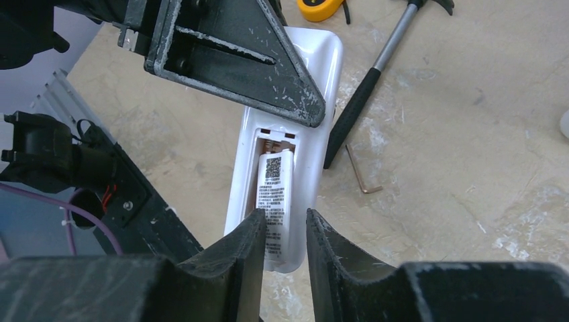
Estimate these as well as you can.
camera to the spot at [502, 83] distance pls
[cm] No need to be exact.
~29 cm
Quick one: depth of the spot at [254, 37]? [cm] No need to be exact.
~14 cm
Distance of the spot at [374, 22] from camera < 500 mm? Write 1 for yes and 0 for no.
1
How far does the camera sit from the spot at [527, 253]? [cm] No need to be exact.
~26 cm
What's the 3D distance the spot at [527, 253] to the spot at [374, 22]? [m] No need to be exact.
~0.29 m
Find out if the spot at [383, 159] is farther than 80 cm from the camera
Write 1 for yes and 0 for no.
0
